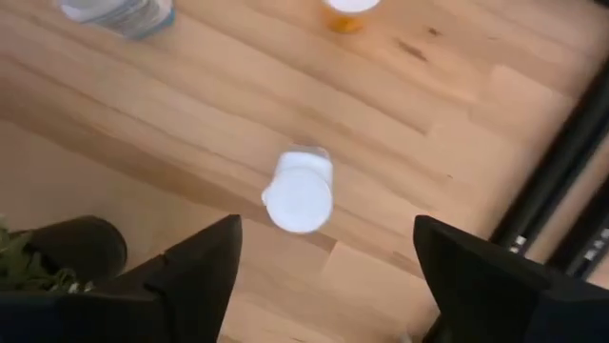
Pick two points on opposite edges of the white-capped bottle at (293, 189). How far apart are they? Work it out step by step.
True size ≈ 3.8 cm
Opposite edges: (265, 189), (332, 189)
Size in pixels = 332 - 265 = 67 px
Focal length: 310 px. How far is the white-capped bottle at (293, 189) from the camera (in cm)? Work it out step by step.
Distance = focal length × true size / size in pixels = 310 × 3.8 / 67 = 17.6 cm
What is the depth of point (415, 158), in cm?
25.2
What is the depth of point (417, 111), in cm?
24.5
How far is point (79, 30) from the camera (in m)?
0.242
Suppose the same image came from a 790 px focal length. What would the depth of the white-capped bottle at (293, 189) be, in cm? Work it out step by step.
Distance = focal length × true size / size in pixels = 790 × 3.8 / 67 = 44.8 cm
